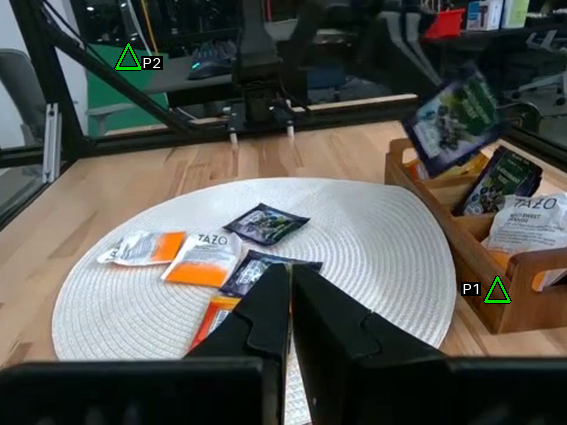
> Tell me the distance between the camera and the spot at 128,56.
~331.8 centimetres
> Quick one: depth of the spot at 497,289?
~27.2 centimetres
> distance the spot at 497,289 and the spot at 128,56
~370.9 centimetres
